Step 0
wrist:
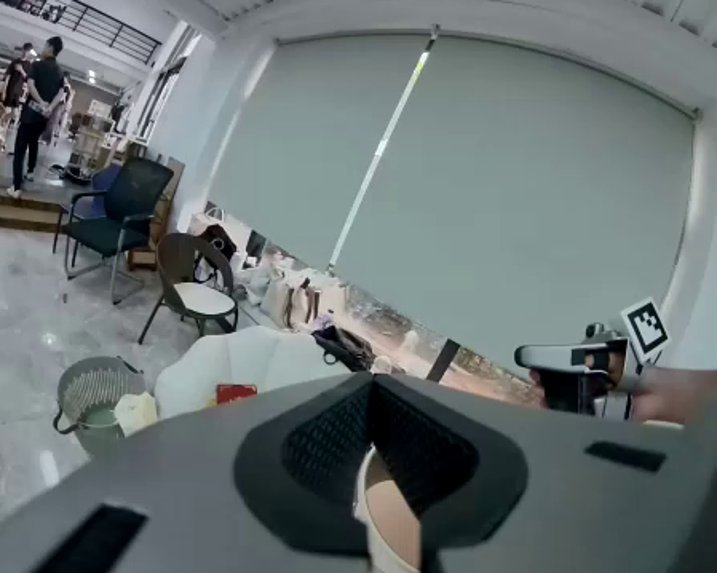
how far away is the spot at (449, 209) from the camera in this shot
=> 113.5 cm
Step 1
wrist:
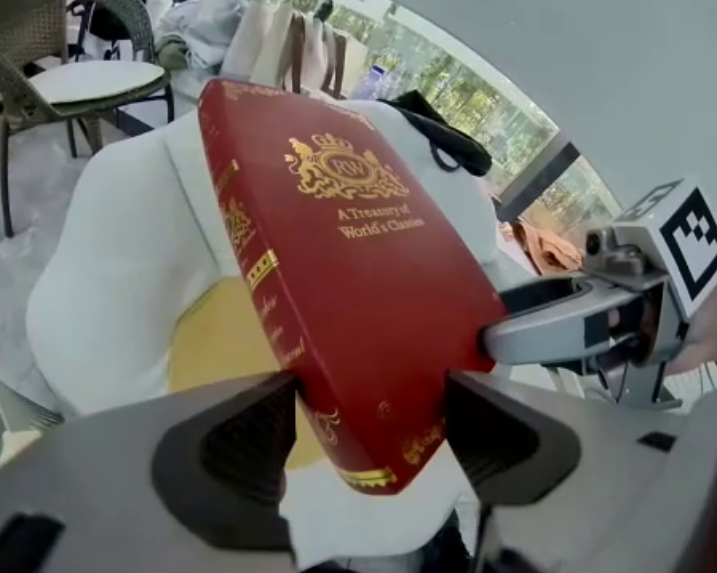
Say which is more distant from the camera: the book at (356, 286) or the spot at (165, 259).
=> the spot at (165, 259)
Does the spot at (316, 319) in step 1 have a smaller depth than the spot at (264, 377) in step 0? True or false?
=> true
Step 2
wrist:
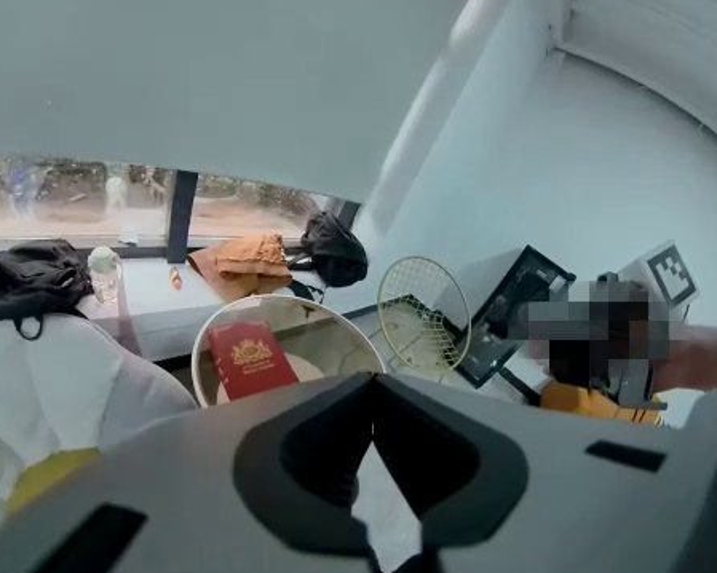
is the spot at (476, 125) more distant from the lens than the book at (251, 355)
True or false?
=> true
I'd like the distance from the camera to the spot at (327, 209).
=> 141.2 cm
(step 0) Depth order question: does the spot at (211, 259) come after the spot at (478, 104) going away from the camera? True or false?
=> true
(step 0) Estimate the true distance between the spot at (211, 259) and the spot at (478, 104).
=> 186.9 cm
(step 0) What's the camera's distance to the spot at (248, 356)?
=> 107.6 cm
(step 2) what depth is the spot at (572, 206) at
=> 133.7 cm
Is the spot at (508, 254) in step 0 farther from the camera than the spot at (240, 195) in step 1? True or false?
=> true
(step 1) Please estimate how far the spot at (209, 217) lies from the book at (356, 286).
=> 38.1 cm
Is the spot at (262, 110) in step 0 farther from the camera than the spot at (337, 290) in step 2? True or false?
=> true
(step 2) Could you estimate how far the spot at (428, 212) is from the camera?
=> 145.2 cm
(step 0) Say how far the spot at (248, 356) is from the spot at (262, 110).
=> 206.3 cm
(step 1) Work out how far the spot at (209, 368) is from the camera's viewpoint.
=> 33.8 cm
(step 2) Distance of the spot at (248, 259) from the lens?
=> 91.5 cm
